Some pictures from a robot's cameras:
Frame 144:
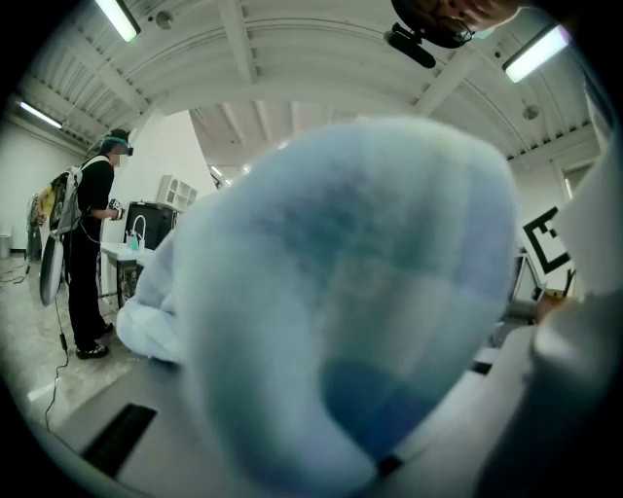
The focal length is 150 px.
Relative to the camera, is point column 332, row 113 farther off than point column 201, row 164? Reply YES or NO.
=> YES
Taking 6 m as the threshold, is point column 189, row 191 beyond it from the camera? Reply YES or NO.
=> NO
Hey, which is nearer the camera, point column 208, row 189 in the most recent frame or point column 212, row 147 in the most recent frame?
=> Point column 208, row 189 in the most recent frame, I think.
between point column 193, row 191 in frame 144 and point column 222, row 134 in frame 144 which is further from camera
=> It would be point column 222, row 134 in frame 144.
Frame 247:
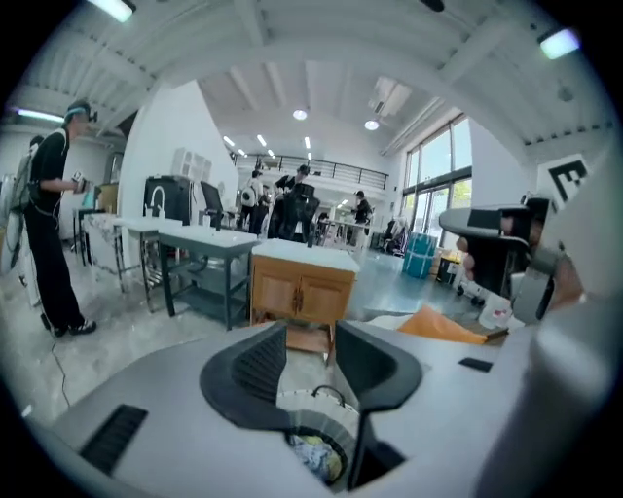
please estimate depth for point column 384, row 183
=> 6.22 m.
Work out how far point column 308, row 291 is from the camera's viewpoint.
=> It's roughly 0.81 m from the lens.
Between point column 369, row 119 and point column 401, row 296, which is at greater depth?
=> Farther: point column 369, row 119
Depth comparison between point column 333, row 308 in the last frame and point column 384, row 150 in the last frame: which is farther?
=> Point column 384, row 150 in the last frame is more distant.
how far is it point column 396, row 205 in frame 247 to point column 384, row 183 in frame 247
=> About 1.60 m, straight-line.
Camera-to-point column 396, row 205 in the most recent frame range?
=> It's 5.38 m away.
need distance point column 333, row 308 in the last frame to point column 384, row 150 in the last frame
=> Straight line: 7.61 m.
